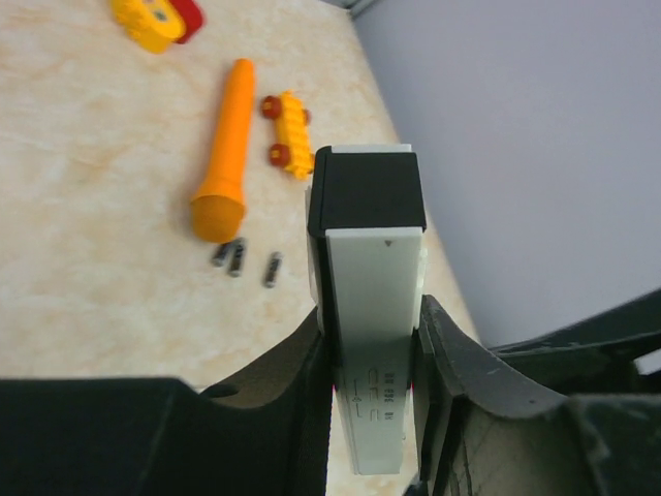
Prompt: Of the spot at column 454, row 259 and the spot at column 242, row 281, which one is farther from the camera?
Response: That would be the spot at column 454, row 259.

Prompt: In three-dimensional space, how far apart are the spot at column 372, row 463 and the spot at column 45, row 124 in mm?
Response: Around 362 mm, point to point.

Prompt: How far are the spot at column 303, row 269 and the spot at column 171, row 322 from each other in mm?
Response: Roughly 174 mm in a straight line.

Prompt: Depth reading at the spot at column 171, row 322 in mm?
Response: Somewhere near 399 mm.

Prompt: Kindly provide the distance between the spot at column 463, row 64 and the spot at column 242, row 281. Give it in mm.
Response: It comes to 571 mm.

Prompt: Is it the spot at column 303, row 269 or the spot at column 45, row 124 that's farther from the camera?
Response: The spot at column 303, row 269.

